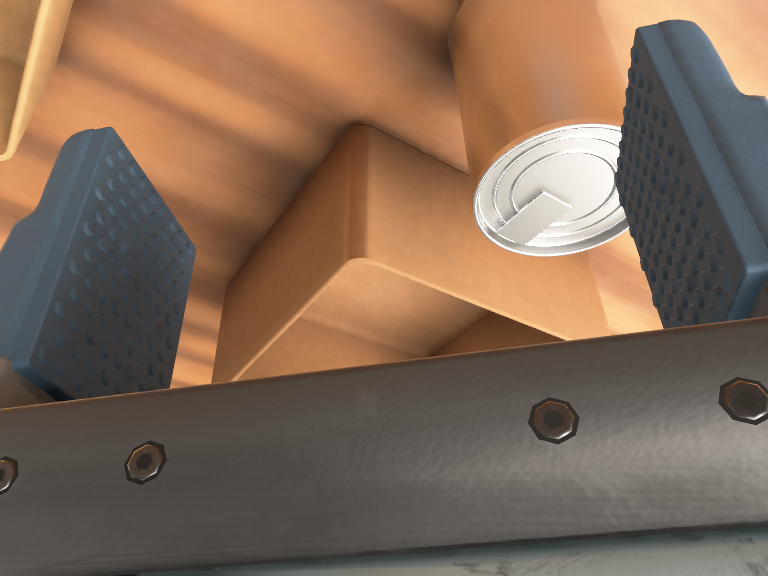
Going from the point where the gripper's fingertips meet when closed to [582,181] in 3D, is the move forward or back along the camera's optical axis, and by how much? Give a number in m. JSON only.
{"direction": "forward", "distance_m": 0.081}

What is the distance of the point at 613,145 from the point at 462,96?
6.3cm

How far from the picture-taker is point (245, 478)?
0.214 feet

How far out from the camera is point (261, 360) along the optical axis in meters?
0.386

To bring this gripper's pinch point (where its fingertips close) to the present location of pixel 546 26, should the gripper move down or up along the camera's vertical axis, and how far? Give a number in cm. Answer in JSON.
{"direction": "up", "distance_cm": 6.2}

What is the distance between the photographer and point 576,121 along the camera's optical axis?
0.186 meters

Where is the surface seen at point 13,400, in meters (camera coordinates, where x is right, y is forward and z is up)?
(-0.052, 0.090, -0.016)

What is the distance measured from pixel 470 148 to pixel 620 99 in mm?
50

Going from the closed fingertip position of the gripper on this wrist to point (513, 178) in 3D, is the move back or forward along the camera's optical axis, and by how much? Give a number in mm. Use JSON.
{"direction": "forward", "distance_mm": 79}

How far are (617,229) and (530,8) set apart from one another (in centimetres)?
8.4

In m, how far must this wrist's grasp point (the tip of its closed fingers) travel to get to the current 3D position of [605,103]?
0.099

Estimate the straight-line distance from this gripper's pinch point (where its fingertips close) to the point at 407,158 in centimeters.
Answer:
17.6

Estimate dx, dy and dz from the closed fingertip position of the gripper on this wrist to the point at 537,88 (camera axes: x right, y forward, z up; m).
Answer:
(0.049, 0.071, 0.036)

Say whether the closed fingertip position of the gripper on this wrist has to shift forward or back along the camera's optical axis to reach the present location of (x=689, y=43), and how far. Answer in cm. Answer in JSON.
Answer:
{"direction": "back", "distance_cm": 2.8}

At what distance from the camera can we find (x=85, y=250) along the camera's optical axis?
10.7 cm

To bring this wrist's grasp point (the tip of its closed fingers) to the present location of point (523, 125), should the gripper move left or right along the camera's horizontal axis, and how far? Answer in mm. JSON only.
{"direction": "right", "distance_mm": 44}

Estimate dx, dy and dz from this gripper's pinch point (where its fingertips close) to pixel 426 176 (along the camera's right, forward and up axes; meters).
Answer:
(0.021, 0.174, 0.026)

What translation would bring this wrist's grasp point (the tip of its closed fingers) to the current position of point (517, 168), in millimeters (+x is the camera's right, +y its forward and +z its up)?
(44, 75, 12)

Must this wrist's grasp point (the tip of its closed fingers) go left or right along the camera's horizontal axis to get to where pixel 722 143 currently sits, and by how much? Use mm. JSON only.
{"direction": "right", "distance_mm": 47}

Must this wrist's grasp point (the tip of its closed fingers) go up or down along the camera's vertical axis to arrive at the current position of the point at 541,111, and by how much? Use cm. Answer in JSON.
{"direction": "up", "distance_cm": 2.7}
